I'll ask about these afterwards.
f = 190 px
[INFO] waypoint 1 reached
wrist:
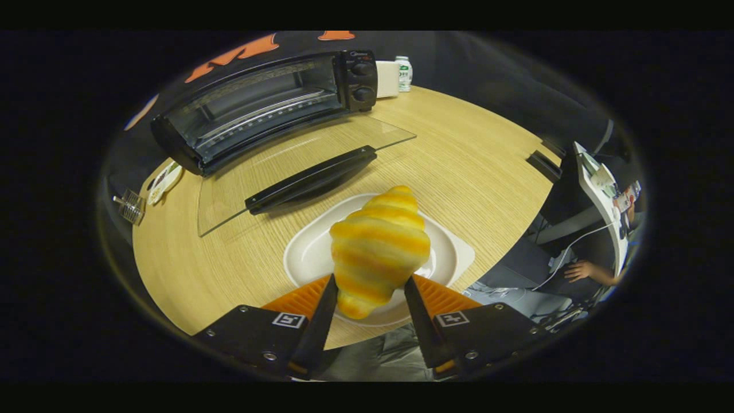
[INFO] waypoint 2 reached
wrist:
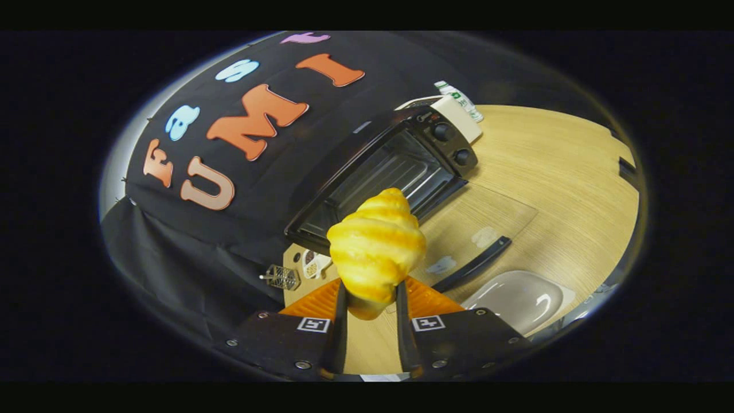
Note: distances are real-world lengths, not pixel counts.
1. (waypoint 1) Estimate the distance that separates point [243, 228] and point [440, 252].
25.6 cm
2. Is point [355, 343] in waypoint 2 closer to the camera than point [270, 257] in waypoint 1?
Nope
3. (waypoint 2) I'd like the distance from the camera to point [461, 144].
26.8 cm
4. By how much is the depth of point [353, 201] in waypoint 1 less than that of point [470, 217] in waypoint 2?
8.5 cm
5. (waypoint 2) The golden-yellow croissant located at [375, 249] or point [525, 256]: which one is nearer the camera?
The golden-yellow croissant located at [375, 249]
